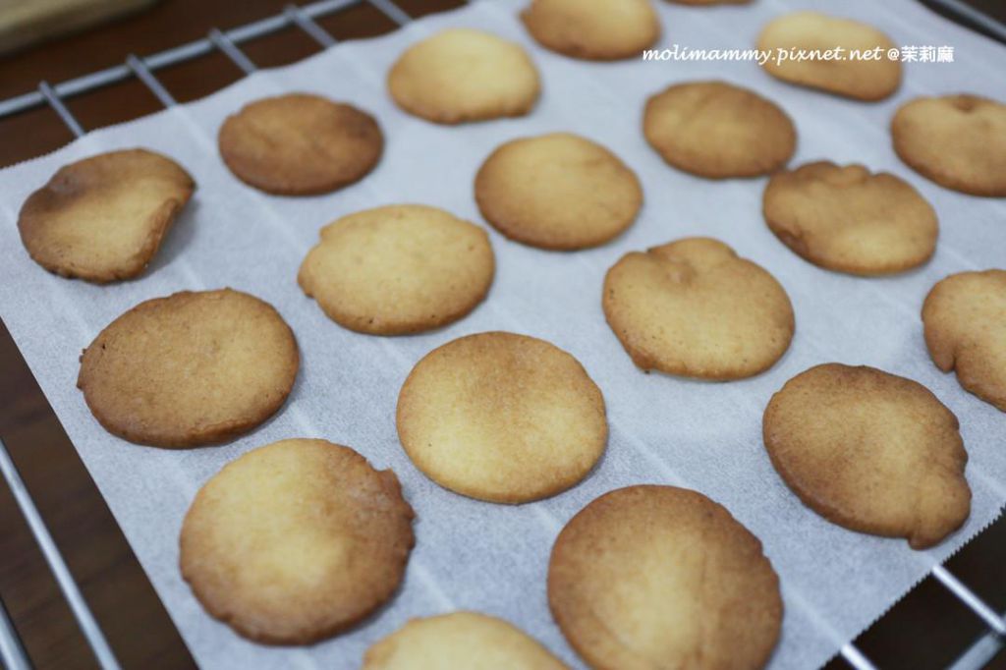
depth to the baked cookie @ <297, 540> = 11 in
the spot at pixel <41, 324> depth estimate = 13 in
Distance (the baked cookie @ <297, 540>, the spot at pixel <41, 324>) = 4 in
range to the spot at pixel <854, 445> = 12 in
